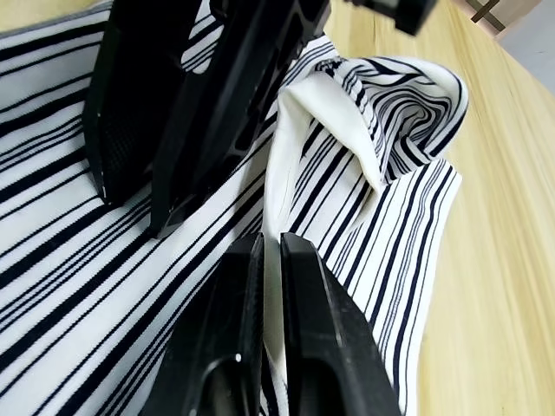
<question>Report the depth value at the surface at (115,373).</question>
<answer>It's about 0.077 m away.</answer>
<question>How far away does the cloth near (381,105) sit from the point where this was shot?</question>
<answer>Somewhere near 0.157 m.</answer>
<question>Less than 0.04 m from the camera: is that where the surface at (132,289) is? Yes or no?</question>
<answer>No.</answer>
